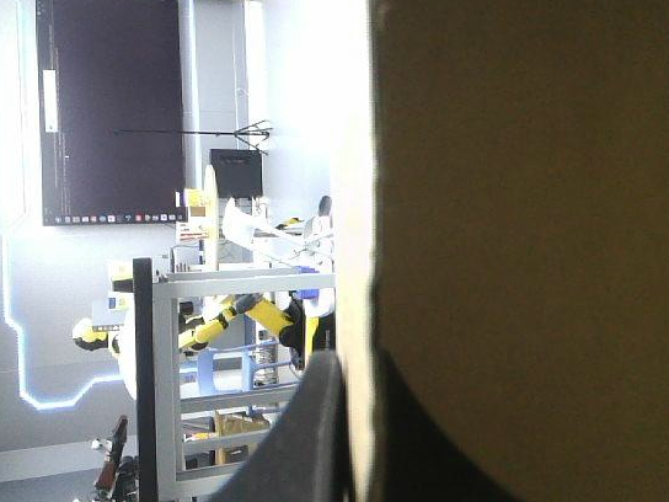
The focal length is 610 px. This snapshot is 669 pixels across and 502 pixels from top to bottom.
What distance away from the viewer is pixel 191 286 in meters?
1.341

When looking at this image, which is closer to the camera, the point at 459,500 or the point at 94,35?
the point at 459,500

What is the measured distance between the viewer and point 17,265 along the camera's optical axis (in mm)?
4576

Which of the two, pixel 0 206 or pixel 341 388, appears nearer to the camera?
pixel 341 388

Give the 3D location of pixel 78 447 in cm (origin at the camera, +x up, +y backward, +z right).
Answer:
(-149.6, -475.4, -195.2)

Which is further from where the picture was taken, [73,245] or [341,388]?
[73,245]

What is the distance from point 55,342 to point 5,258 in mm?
718

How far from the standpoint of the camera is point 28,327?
15.157ft

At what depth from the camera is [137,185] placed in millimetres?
4673

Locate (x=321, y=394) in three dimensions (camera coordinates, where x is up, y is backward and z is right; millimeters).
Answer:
(-23, -97, -2)

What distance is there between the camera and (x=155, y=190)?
4703 millimetres

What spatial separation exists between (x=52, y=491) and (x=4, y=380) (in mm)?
883

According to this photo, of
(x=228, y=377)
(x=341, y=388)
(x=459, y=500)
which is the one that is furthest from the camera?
(x=228, y=377)

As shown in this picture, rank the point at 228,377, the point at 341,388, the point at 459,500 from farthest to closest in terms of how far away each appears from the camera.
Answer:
the point at 228,377
the point at 341,388
the point at 459,500

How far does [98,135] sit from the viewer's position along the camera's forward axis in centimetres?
460.0

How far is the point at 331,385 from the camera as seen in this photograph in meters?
0.100

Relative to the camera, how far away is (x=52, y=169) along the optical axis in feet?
14.928

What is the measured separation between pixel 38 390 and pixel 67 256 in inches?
40.48

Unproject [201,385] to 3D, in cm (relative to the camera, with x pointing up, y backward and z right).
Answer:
(-84.4, -386.1, -83.5)

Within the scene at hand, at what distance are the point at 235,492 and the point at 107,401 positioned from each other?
16.922 ft

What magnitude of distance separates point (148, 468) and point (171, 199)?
3.838 m

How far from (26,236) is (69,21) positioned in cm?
162.6

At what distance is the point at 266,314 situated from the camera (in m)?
2.425
